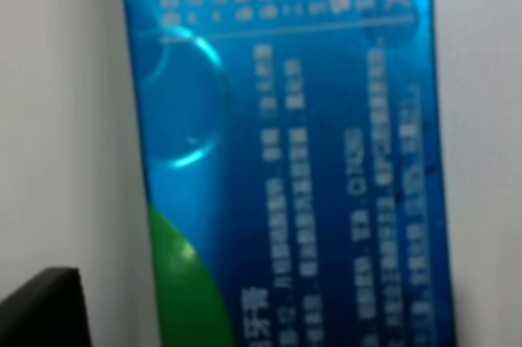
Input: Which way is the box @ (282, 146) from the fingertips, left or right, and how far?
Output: 0.003 m left
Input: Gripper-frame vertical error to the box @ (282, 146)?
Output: 0.042 m up
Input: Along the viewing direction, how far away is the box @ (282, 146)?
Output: Roughly 0.085 m
